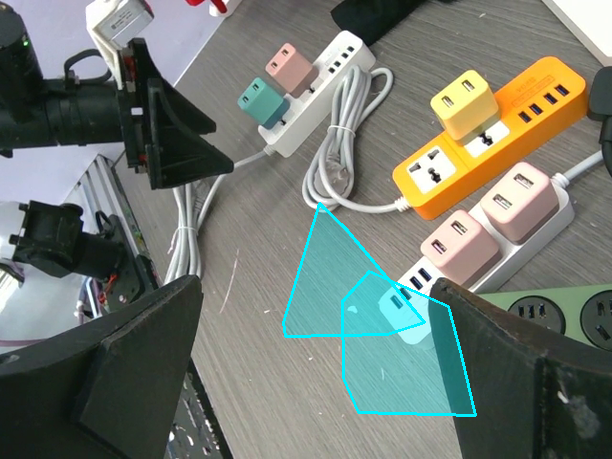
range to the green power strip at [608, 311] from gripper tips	19.2 cm
